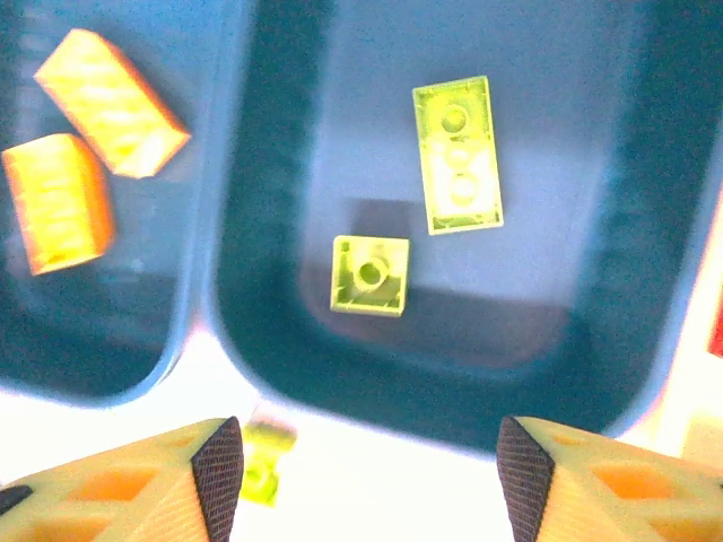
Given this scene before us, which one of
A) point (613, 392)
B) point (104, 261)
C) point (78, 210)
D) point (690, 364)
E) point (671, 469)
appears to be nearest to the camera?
point (671, 469)

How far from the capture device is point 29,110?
0.24m

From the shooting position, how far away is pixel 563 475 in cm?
6.5

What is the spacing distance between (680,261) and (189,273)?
168 mm

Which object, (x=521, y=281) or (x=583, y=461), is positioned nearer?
(x=583, y=461)

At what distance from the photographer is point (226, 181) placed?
6.42 inches

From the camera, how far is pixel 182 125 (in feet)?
0.75

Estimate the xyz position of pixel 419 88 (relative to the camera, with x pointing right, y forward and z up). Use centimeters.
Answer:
(2.5, 19.4, 8.2)

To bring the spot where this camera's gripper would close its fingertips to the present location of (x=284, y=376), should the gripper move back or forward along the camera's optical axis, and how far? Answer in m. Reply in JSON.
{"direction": "forward", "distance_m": 0.082}

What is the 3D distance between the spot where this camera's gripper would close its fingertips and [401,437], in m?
0.07

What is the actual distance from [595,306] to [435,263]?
7.2 centimetres

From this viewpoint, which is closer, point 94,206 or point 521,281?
point 521,281

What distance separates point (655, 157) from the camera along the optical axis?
166 mm

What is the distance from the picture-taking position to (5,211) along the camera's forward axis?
0.24 meters

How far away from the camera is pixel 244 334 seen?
176 mm

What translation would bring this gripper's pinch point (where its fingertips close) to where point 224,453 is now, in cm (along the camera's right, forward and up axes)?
(-2.8, -1.0, 0.1)

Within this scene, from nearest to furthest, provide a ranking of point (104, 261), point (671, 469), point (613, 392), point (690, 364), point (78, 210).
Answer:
point (671, 469) < point (613, 392) < point (690, 364) < point (78, 210) < point (104, 261)

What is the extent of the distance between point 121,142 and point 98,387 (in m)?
0.12

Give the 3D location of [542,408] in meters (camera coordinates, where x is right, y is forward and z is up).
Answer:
(0.072, 0.175, -0.053)

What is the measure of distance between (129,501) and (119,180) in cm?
22.2

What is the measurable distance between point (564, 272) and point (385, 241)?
0.275 feet

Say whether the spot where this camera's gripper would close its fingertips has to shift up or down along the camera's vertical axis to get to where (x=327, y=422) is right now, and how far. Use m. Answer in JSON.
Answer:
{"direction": "down", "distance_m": 0.020}

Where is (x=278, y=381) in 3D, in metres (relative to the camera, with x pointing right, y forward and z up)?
(-0.033, 0.172, -0.041)

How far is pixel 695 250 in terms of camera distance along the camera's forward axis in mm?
135

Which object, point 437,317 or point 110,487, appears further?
point 437,317

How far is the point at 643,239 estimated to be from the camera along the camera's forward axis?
0.535 ft

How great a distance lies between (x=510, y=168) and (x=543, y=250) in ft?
0.13
